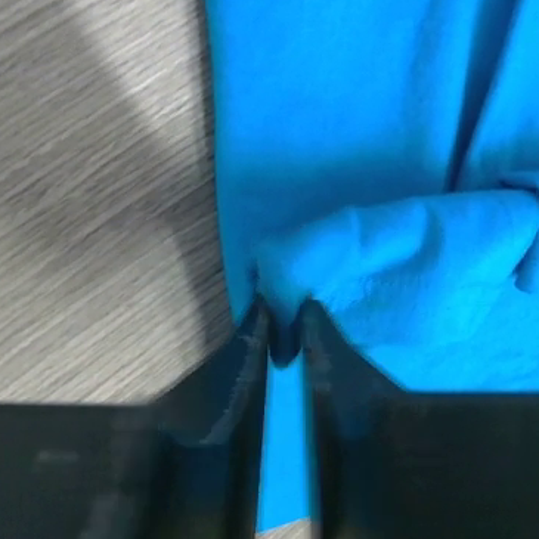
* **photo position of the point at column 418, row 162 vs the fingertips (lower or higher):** higher
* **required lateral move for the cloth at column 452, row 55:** right
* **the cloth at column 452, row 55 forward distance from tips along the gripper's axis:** 0.083 metres
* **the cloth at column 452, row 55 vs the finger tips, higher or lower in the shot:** higher
